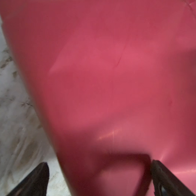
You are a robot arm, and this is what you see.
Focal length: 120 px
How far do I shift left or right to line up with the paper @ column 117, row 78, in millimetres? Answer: 13 to the right
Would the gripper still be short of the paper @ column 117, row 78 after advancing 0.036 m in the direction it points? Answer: No
